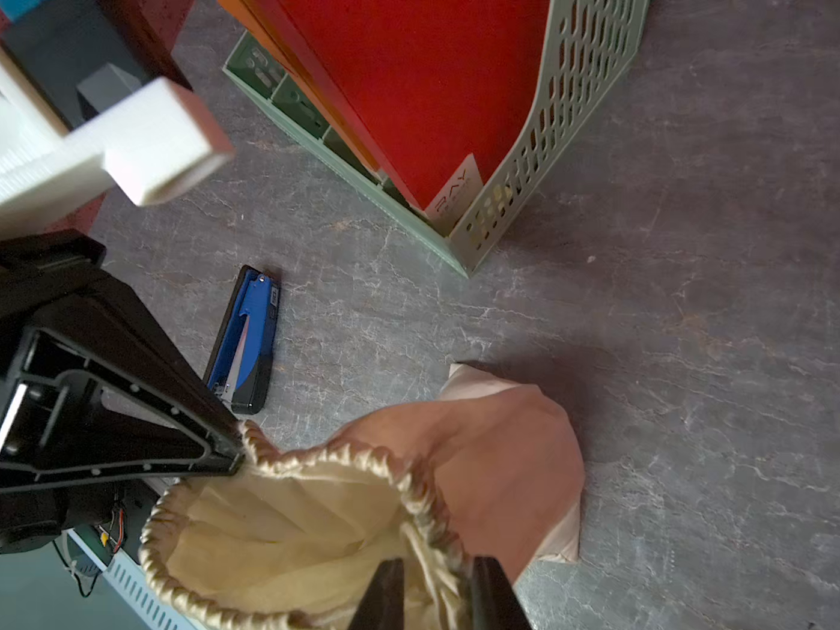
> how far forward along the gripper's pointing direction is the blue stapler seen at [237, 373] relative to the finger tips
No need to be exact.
Roughly 33 cm ahead of the tips.
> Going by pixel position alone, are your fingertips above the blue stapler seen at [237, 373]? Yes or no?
No.
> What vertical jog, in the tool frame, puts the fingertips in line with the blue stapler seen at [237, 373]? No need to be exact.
You'd move 13 cm down.
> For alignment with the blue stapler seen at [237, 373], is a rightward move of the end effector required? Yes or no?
No.
